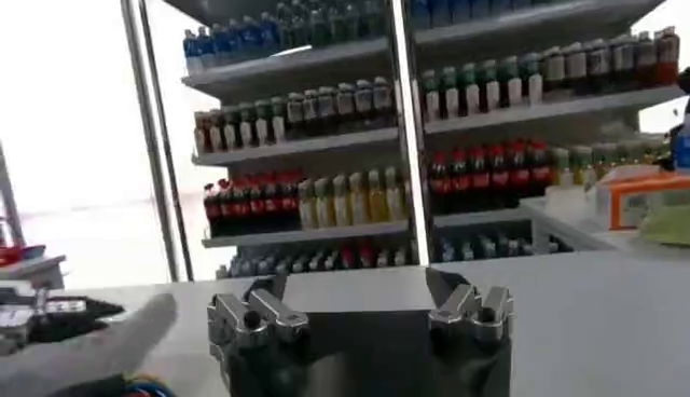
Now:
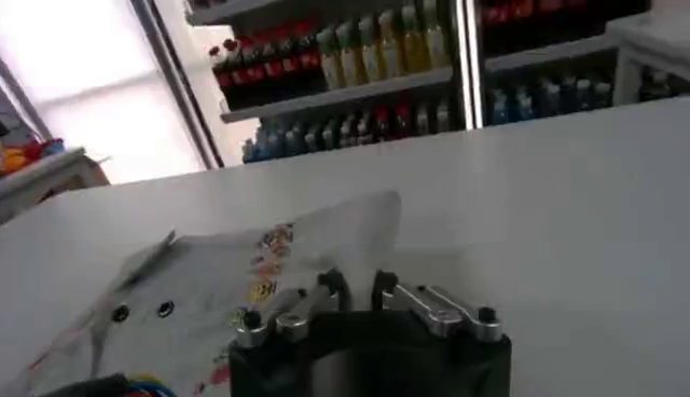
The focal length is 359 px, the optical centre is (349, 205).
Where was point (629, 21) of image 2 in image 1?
[533, 200]
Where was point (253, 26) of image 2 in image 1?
[246, 172]
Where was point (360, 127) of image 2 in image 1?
[327, 264]
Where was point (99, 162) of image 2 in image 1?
[64, 274]
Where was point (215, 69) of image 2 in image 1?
[206, 201]
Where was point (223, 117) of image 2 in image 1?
[204, 242]
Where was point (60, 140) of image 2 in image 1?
[43, 247]
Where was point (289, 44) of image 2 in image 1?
[274, 189]
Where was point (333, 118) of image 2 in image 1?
[304, 253]
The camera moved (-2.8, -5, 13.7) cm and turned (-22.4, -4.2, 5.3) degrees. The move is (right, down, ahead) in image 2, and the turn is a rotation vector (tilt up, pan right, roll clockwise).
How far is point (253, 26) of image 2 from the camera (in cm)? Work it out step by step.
Same point in image 1: (246, 172)
Lens distortion: small
Without the rotation = (246, 172) rotated by (22.4, 4.2, -5.3) degrees = (254, 29)
Parallax in y = 29 - 26 = 3 px, too small to triangulate
Depth ≈ 153.5 cm
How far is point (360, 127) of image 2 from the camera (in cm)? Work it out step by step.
Same point in image 1: (327, 264)
Lens distortion: small
Without the rotation = (327, 264) rotated by (22.4, 4.2, -5.3) degrees = (353, 122)
Parallax in x = 353 - 360 = -7 px, too small to triangulate
Depth ≈ 132.3 cm
